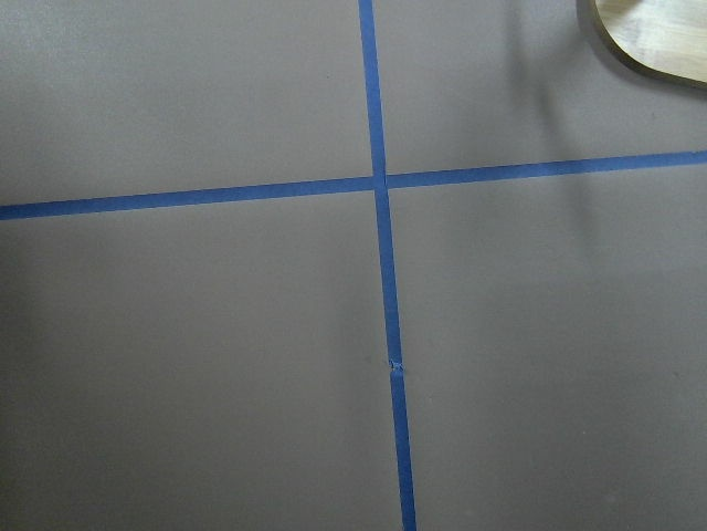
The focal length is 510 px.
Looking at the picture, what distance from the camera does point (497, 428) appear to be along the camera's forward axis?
374mm

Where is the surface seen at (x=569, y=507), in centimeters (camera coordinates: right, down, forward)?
(15.8, 17.5, 37.6)

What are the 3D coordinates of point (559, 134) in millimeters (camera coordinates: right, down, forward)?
(150, -97, 374)

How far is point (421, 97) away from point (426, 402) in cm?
22.0

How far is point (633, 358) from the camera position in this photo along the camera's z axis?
37.7 cm

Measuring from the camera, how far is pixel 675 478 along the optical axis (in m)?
0.378

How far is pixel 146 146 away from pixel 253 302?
0.134 meters

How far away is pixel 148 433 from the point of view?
1.196ft

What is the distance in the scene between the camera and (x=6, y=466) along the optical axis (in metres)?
0.361

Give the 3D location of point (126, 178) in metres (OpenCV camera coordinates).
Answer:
(-0.161, -0.064, 0.364)

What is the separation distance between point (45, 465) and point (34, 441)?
0.018 metres

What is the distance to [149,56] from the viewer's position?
0.364 m

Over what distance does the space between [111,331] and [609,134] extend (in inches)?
15.19

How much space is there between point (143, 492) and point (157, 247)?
0.573 feet

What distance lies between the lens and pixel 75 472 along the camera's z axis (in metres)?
0.363

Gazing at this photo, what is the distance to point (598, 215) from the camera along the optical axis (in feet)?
1.231

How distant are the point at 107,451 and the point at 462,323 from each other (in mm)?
269

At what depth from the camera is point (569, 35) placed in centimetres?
37.4
